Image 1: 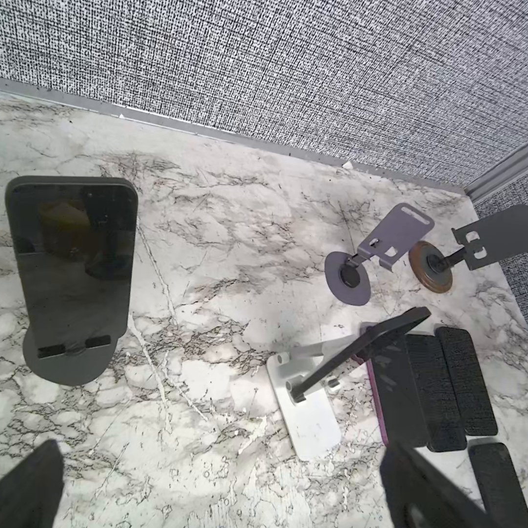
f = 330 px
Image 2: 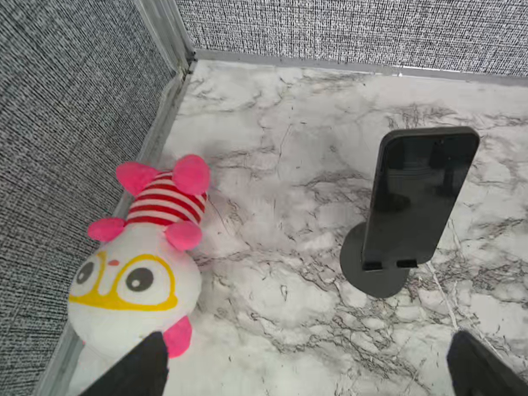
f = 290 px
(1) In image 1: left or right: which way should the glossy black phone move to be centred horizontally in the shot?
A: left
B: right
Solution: B
